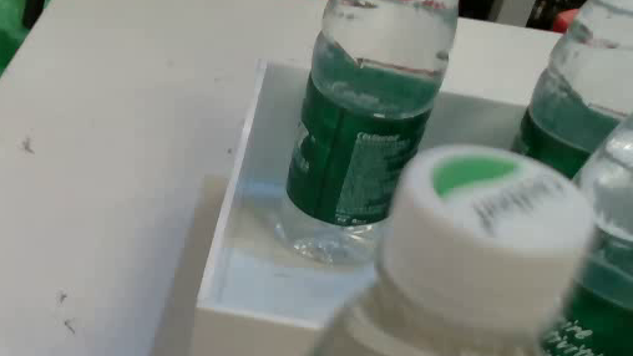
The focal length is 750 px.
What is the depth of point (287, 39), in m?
0.604
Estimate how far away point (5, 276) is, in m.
0.373
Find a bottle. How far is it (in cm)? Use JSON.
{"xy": [385, 41], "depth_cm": 32.1}
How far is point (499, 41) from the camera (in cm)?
64.9
